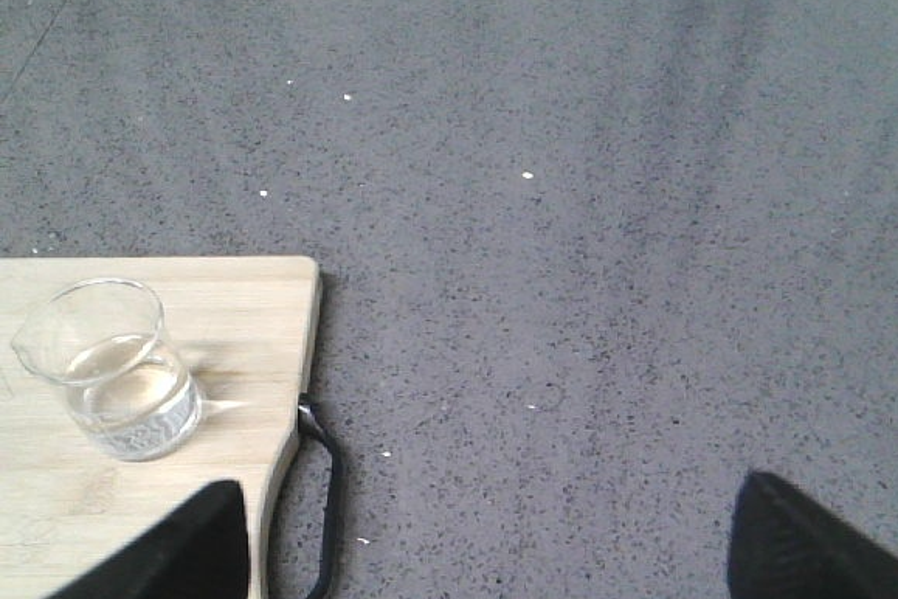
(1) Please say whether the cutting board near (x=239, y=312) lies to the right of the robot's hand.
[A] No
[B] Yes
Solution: A
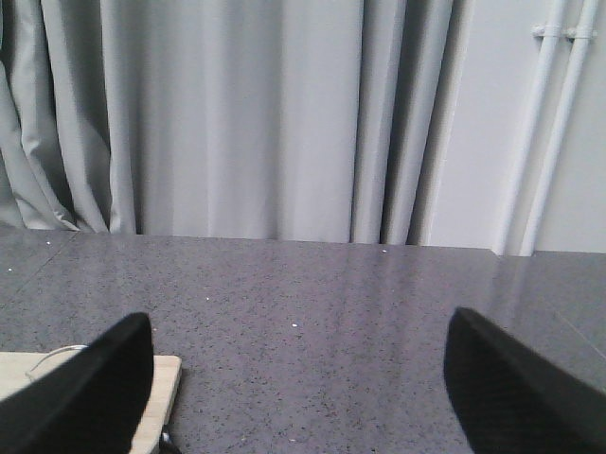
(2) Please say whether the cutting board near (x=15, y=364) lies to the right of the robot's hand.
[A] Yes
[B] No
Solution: B
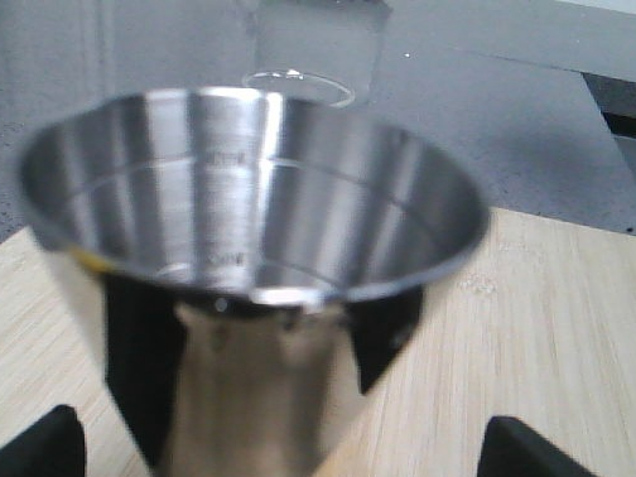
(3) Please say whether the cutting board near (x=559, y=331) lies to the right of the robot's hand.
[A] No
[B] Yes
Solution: B
